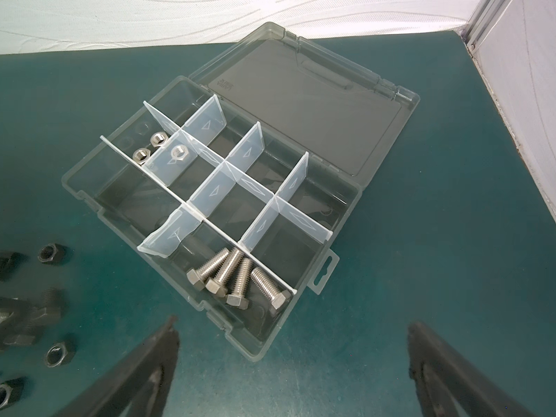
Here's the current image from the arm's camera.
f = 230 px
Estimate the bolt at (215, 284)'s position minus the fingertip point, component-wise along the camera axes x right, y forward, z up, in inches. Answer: -3.2, 6.2, -1.3
